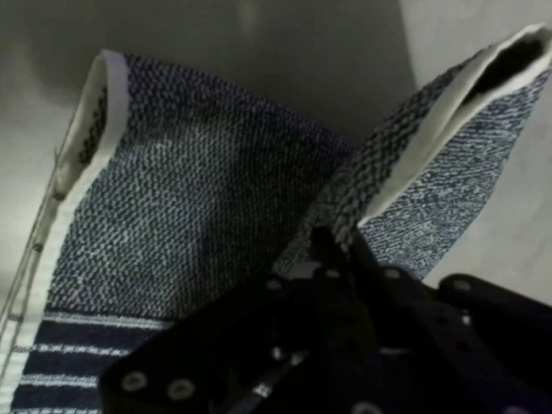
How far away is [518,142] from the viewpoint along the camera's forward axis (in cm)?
34.9

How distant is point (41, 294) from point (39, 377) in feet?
0.170

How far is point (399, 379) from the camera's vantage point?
0.088 metres

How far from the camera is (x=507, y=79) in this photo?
0.589 ft

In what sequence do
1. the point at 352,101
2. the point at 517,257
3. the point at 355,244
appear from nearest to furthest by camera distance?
the point at 355,244
the point at 352,101
the point at 517,257

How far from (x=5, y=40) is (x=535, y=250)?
46.0cm

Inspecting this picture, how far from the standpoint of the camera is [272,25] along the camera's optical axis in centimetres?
22.1

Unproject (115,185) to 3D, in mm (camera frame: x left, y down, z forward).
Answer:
(77, -10, 201)

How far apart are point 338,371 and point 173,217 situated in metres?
0.155

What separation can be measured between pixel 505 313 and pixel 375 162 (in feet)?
0.259

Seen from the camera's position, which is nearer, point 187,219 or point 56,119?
point 56,119

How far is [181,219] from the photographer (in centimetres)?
22.0

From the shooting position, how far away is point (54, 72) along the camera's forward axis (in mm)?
182

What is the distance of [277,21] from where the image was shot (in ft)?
0.727

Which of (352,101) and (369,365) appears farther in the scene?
(352,101)

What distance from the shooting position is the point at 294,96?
242 mm

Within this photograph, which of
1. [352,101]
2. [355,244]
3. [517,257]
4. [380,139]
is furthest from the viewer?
[517,257]

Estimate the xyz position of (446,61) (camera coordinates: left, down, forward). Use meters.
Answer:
(-0.113, -0.097, 0.285)

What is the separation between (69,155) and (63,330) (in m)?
0.093

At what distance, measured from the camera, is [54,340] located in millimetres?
217

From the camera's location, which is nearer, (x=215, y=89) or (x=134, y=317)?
(x=215, y=89)

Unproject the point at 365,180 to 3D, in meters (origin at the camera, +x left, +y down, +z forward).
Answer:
(-0.036, -0.011, 0.171)

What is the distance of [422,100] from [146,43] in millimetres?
125
